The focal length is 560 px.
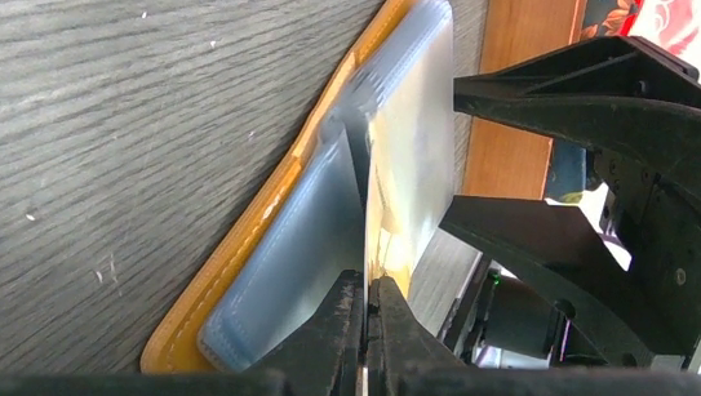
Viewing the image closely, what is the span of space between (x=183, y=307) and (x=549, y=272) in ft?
0.490

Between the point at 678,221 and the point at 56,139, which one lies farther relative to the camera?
the point at 678,221

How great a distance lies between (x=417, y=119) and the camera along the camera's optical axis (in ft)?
0.579

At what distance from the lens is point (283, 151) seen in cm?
13.8

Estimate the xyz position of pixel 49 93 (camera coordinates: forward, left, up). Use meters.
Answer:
(0.077, 0.041, 0.014)

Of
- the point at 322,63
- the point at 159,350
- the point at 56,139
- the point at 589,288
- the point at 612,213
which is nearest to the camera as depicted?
the point at 56,139

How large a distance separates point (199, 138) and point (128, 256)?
0.026m

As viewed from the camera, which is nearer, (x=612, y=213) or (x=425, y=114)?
(x=425, y=114)

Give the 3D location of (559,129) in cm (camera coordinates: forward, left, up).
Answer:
(19.0, -7.2, 2.3)

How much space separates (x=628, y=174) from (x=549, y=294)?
2.22 inches

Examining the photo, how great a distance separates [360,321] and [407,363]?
0.077 ft

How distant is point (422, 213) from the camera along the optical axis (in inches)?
8.04

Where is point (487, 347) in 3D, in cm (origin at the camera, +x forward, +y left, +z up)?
(47.9, -12.0, -13.1)

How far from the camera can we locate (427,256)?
299mm

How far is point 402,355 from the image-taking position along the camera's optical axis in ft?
0.287

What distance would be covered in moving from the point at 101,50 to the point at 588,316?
0.183 m

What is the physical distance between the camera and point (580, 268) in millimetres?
210

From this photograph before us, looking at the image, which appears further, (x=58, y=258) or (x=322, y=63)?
(x=322, y=63)

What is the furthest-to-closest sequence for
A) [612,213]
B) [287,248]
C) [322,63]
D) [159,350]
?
[612,213]
[322,63]
[287,248]
[159,350]

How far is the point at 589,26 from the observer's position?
395 millimetres

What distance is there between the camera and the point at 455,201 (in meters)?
0.248

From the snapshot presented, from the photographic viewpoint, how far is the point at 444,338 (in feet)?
1.294

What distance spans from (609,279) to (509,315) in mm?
252
